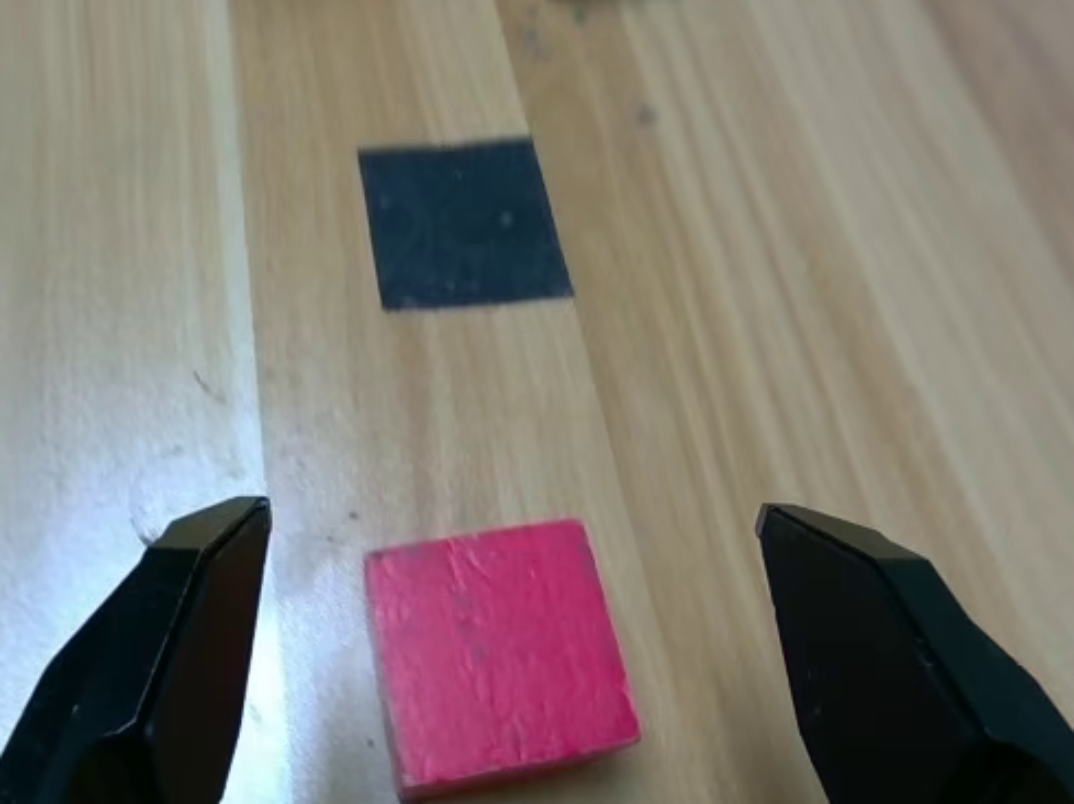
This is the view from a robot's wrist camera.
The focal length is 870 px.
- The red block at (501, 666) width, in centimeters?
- 4.1 centimeters
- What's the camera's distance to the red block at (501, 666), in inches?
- 5.8 inches
